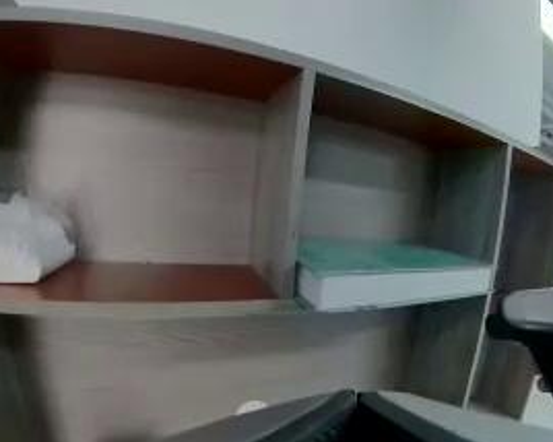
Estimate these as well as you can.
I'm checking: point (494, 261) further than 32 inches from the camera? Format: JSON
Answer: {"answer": false}
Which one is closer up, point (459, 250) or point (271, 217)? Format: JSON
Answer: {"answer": "point (271, 217)"}
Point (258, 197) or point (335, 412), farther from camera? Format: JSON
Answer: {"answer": "point (258, 197)"}
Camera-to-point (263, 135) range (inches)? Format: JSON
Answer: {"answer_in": 14}
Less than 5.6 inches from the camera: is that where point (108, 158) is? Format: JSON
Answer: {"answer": false}
